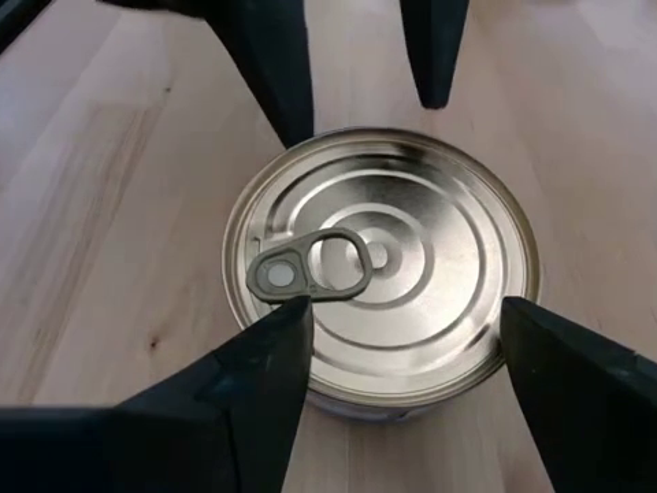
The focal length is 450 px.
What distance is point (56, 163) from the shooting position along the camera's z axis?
0.175 meters

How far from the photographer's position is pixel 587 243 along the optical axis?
17.0cm

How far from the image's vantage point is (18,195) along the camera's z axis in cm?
16.5

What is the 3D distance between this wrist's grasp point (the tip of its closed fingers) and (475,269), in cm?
2.2

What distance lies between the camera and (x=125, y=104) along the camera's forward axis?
0.646ft

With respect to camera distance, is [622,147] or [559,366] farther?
[622,147]

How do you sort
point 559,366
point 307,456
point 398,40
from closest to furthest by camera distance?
point 559,366 < point 307,456 < point 398,40

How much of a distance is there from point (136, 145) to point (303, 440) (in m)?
0.131

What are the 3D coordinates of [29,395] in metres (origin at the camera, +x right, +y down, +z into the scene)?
(-0.081, 0.040, 0.127)

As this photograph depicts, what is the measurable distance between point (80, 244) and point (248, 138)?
75mm

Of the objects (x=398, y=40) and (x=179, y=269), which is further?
(x=398, y=40)

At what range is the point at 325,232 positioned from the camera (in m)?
0.113

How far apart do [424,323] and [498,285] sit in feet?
0.070

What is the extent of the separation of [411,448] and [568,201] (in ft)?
0.409

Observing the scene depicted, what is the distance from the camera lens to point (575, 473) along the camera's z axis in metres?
0.074

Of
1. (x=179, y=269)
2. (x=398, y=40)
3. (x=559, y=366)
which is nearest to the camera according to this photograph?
(x=559, y=366)

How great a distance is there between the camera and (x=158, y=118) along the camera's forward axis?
19.3cm

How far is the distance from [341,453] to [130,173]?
0.415 feet

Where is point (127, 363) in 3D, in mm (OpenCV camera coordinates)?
(-57, 34, 133)

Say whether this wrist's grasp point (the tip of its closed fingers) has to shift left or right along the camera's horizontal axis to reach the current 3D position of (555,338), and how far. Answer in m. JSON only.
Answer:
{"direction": "right", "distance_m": 0.022}

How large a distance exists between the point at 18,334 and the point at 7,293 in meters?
0.015

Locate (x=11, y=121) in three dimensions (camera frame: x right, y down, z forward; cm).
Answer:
(-12.5, -5.0, 18.6)

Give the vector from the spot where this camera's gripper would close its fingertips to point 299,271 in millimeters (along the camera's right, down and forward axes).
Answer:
(-26, -12, 2)

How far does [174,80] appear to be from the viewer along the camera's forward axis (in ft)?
0.685

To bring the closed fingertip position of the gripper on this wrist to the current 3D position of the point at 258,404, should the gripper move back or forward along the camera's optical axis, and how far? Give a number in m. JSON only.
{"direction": "back", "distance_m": 0.037}

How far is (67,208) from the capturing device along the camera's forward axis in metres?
0.163

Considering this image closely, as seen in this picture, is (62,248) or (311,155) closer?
(311,155)
